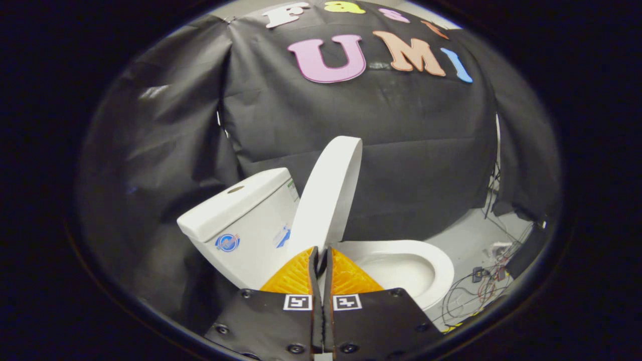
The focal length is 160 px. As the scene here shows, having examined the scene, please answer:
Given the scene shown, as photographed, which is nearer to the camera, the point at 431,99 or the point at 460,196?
the point at 431,99

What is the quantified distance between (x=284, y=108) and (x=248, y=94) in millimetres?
159

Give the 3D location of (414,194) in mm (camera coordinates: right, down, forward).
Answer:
(364, 35, 599)

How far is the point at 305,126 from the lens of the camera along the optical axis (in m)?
0.493

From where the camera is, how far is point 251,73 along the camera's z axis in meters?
0.399

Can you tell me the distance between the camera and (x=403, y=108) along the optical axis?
45.8 centimetres

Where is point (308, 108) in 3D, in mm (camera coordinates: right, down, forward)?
(-52, -291, 469)

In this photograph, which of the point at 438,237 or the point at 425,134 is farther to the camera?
the point at 438,237

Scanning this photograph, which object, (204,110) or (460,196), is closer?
(204,110)

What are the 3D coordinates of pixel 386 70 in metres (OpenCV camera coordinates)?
(0.213, -0.464, 0.397)

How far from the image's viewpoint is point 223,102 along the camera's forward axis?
44.0cm

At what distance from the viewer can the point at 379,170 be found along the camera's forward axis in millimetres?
554

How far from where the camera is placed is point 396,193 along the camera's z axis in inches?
23.47

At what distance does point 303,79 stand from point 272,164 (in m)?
0.350

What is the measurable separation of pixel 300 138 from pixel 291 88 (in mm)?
200

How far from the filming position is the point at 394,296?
61mm

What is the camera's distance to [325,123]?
48.9 cm

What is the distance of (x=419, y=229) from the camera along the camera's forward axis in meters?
0.681

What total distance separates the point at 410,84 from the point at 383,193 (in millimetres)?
491

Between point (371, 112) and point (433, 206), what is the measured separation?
0.536 m

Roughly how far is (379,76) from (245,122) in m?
0.496
